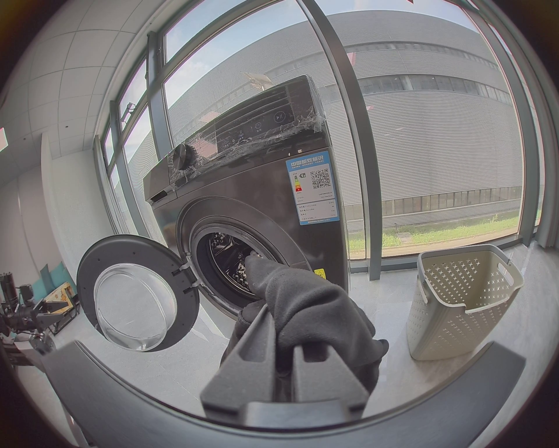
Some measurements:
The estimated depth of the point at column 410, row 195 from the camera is 66.6 centimetres.
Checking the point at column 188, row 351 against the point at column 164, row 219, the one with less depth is the point at column 164, row 219.
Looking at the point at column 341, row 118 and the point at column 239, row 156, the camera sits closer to the point at column 239, row 156.
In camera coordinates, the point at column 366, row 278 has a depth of 83.8 centimetres.
